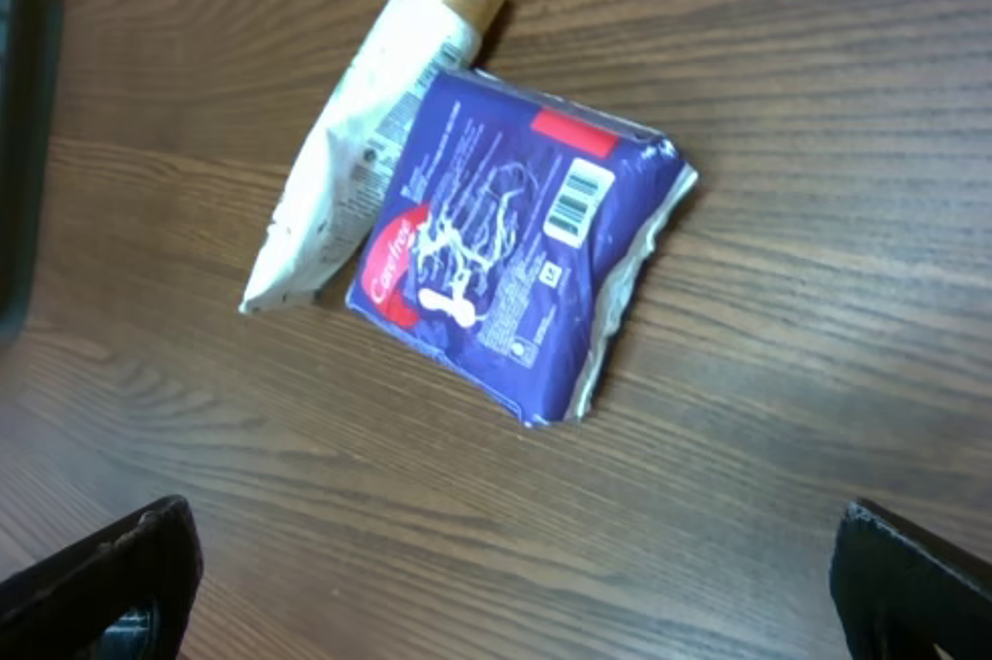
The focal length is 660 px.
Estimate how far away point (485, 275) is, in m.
0.277
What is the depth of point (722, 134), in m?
0.292
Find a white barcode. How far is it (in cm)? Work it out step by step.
Location: (586, 184)
Opposite edges: (560, 239), (595, 166)
Span in pixels = √((595 − 560)² + (239 − 166)²) = 81 px
True span ≈ 3.2 cm
Distance = focal length × true span / span in pixels = 660 × 3.2 / 81 = 26.1 cm
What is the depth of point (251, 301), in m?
0.359
